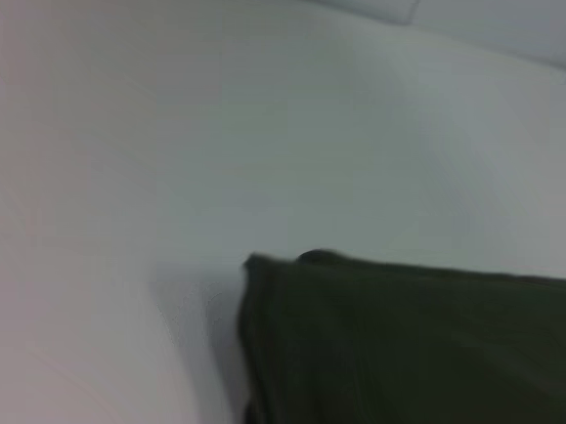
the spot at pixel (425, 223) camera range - 17.2 inches
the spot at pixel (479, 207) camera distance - 19.2 inches
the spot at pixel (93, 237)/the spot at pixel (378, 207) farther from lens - The spot at pixel (378, 207)
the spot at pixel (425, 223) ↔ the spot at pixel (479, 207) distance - 2.9 inches
